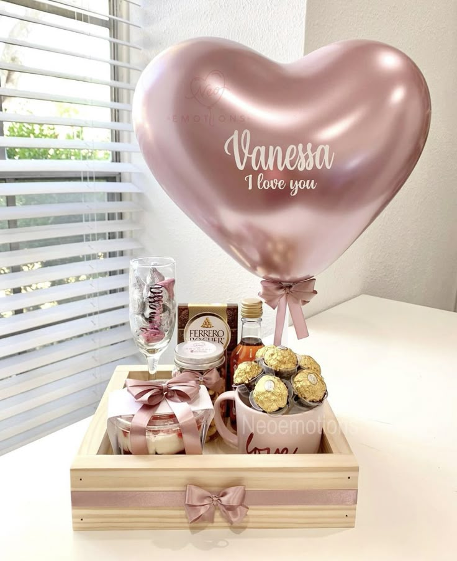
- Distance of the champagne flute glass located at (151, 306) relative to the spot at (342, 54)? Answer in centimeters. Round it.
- 35 cm
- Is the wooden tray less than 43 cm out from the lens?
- No
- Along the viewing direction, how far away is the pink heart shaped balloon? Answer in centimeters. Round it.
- 81 cm
